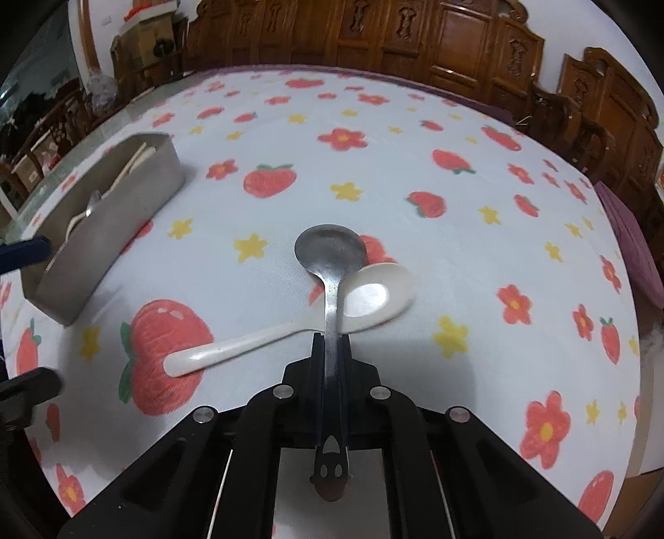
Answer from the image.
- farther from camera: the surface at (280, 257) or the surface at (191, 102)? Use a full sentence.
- In this photo, of the surface at (280, 257) and the surface at (191, 102), the more distant one is the surface at (191, 102).
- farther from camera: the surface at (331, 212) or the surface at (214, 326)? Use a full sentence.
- In this photo, of the surface at (331, 212) and the surface at (214, 326), the more distant one is the surface at (331, 212).
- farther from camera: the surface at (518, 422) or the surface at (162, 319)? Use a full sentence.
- In this photo, of the surface at (518, 422) and the surface at (162, 319), the more distant one is the surface at (162, 319).
